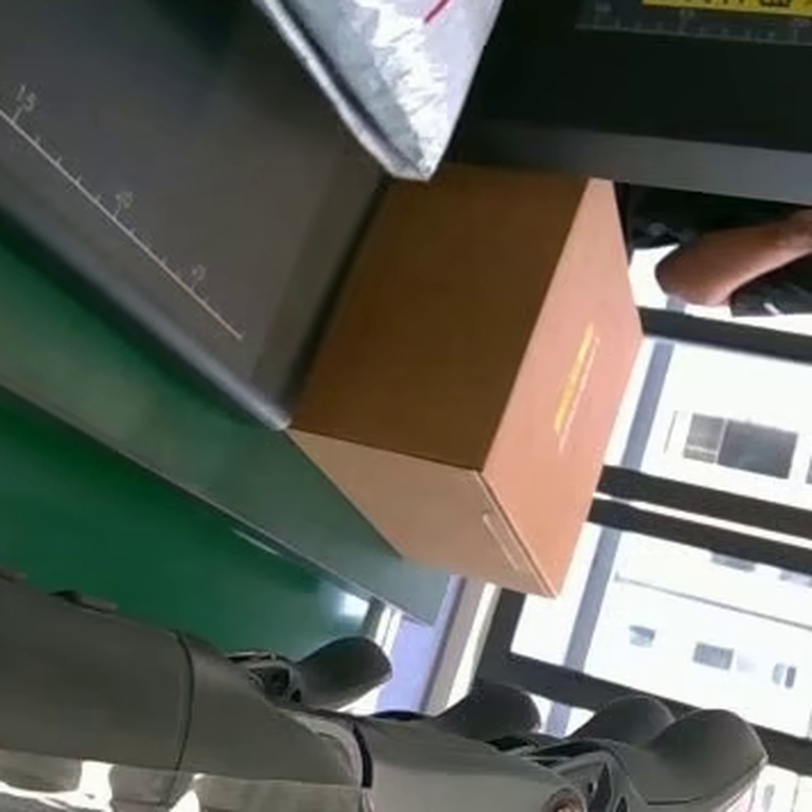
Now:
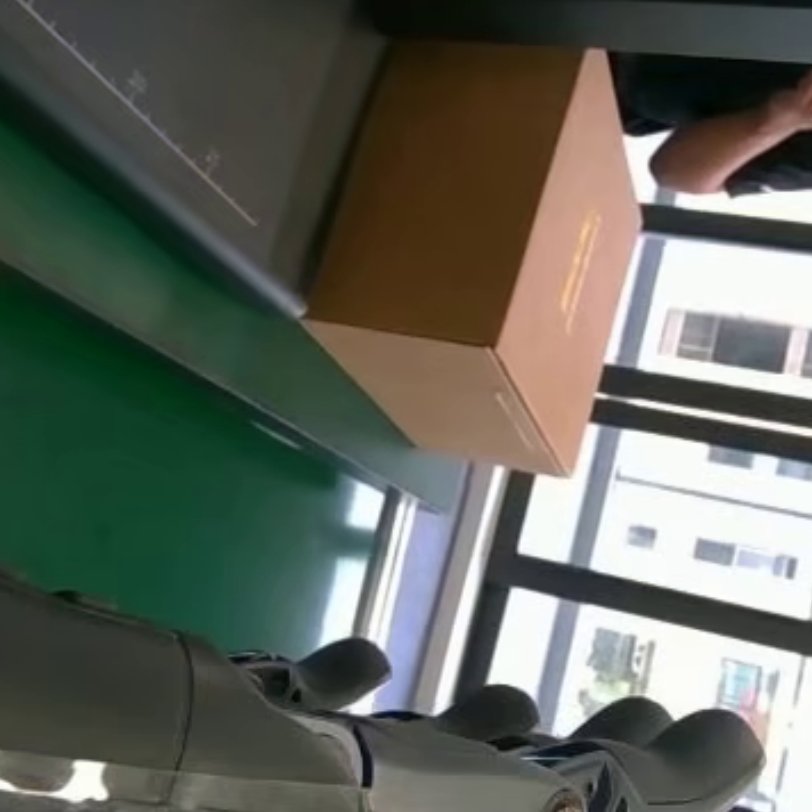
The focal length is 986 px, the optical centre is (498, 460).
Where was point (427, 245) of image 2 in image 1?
[420, 362]
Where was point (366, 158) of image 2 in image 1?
[363, 272]
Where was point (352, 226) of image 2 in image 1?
[345, 339]
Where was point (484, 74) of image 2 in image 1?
[488, 195]
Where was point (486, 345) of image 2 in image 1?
[474, 468]
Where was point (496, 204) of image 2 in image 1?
[491, 325]
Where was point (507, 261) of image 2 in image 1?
[500, 384]
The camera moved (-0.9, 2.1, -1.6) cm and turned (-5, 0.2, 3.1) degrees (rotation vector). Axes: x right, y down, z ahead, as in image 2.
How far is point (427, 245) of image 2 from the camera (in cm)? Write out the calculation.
Match in image 1: (420, 362)
Lens distortion: small
Without the rotation = (420, 362) rotated by (5, -0.2, -3.1) degrees = (408, 279)
Parallax in y = 279 - 245 = 34 px
Pixels from centre = 279 - 460 = -181 px
Depth = (focal length × move down - pixels from centre × move ahead) / parallax = (986 × 2.1 - (-181) × (-1.6)) / 34 = (2070.6 - 289.6) / 34 = 1781 / 34 = 52.4 cm
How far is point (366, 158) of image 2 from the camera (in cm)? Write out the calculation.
Match in image 1: (363, 272)
Lens distortion: small
Without the rotation = (363, 272) rotated by (5, -0.2, -3.1) degrees = (344, 189)
Parallax in y = 189 - 158 = 31 px
Pixels from centre = 189 - 460 = -271 px
Depth = (focal length × move down - pixels from centre × move ahead) / parallax = (986 × 2.1 - (-271) × (-1.6)) / 31 = (2070.6 - 433.6) / 31 = 1637 / 31 = 52.8 cm
